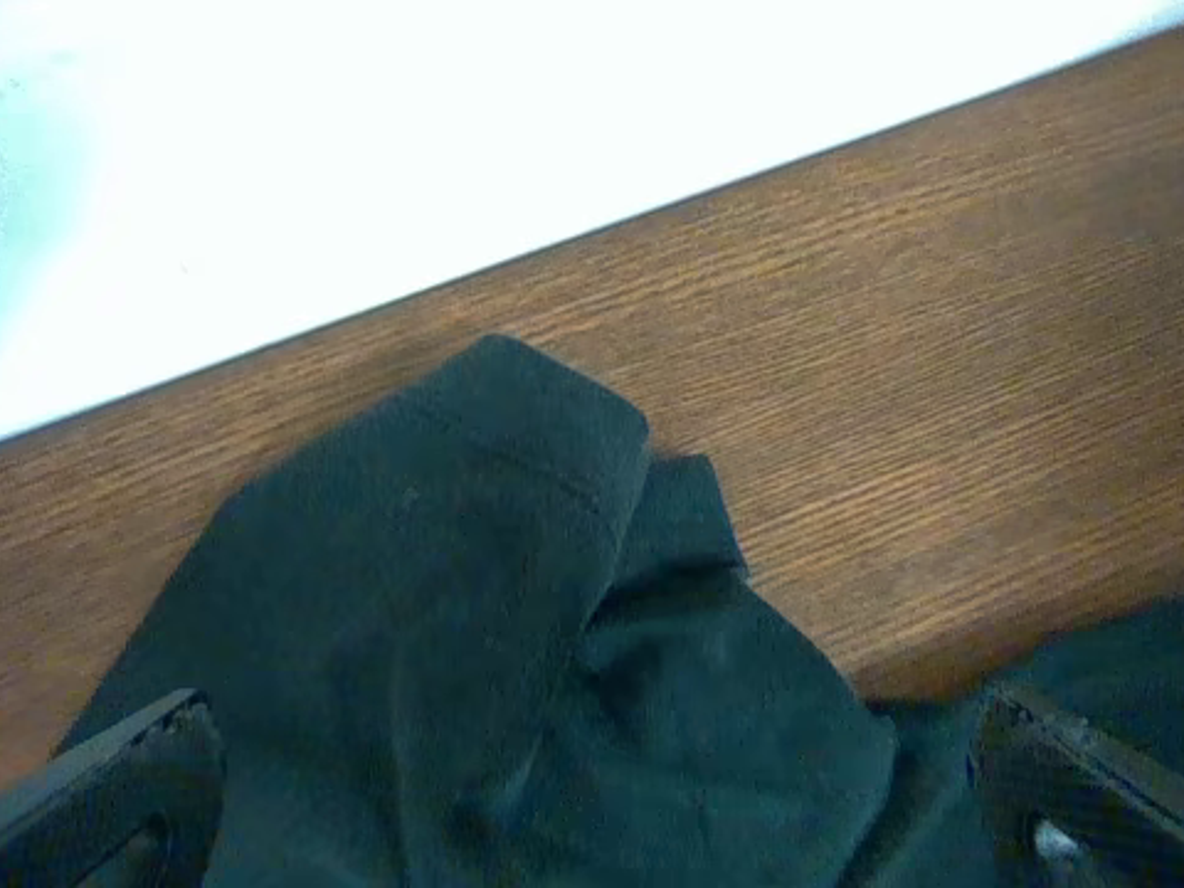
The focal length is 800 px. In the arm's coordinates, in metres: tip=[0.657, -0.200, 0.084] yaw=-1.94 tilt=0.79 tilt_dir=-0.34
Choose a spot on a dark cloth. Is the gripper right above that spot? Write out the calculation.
Dark cloth: pixel (526, 704)
Where the gripper would land: (609, 726)
Error right in the image ~ -0.018 m
Error up in the image ~ 0.005 m
Image right, in the arm's axes = (cos(yaw), sin(yaw)) = (cos(-1.94), sin(-1.94)) = (-0.361, -0.933)
Image up, in the arm's axes = (-sin(yaw), cos(yaw)) = (0.933, -0.361)
Move = error right * image right + error up * image up = -0.018 * (-0.361, -0.933) + 0.005 * (0.933, -0.361) = (0.011, 0.015) m
Goal = tip + move = (0.657, -0.200) + (0.011, 0.015) = (0.668, -0.185) m
Length of the move = sqrt(0.011**2 + 0.015**2) = 0.019 m
Lined up (within 0.02 m)? 0.019 < 0.02, so yes
